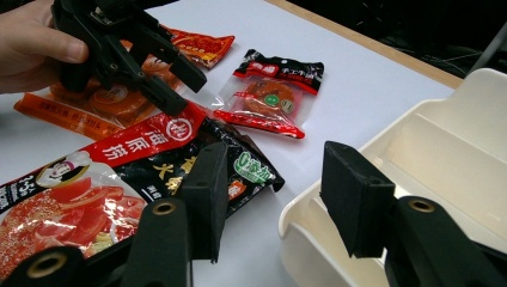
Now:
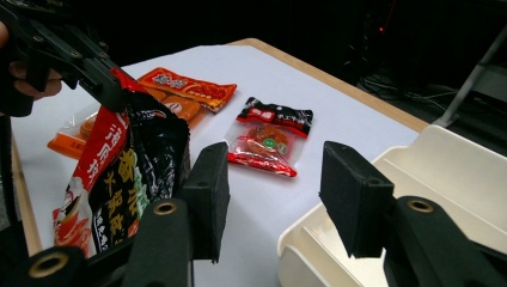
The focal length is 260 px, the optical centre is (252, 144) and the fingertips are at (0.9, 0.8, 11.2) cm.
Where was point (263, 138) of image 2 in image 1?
[265, 94]
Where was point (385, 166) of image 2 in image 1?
[417, 122]
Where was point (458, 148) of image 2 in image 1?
out of view
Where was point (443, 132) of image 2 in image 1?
[498, 76]
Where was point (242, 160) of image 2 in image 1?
[239, 120]
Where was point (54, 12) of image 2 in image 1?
out of view
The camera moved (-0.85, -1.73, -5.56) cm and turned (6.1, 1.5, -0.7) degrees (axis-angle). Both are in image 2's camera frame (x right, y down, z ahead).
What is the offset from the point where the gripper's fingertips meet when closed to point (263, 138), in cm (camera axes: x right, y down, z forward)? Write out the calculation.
In image 1: (265, 94)
Lens distortion: small
Corrected for the turn = (265, 94) rotated by (-6.1, -1.5, 0.7) degrees = (258, 122)
Parallax in y = 122 - 138 = -16 px
Pixels from centre = 122 - 144 = -22 px
Depth = (focal length × move down - pixels from centre × move ahead) / parallax = (260 × (-1.73) - (-22) × (-5.56)) / (-16) = (-449.8 - 122.32) / (-16) = -572.12 / (-16) = 35.8 cm
Right of the camera = (x - centre x) × depth / focal length = (263 - 252) × 35.8 / 260 = 1.5 cm
Down from the camera = (y - centre y) × depth / focal length = (138 - 144) × 35.8 / 260 = -0.8 cm
Offset = (right, down, depth) - fingertips = (1.5, -0.8, 35.8) - (0.9, 0.8, 11.2) = (0.6, -1.6, 24.6) cm
Between the fingers? no
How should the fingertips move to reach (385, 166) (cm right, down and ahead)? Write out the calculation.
In image 1: (417, 122)
Lens distortion: small
Corrected for the turn = (417, 122) rotated by (-6.1, -1.5, 0.7) degrees = (407, 152)
Parallax in x = 407 - 385 = 22 px
Pixels from centre = 407 - 252 = 155 px
Depth = (focal length × move right - pixels from centre × move ahead) / parallax = (260 × (-0.85) - 155 × (-5.56)) / 22 = (-221 - (-861.8)) / 22 = 640.8 / 22 = 29.1 cm
Right of the camera = (x - centre x) × depth / focal length = (385 - 252) × 29.1 / 260 = 14.9 cm
Down from the camera = (y - centre y) × depth / focal length = (166 - 144) × 29.1 / 260 = 2.5 cm
Offset = (right, down, depth) - fingertips = (14.9, 2.5, 29.1) - (0.9, 0.8, 11.2) = (14.0, 1.7, 17.9) cm
Between the fingers? no
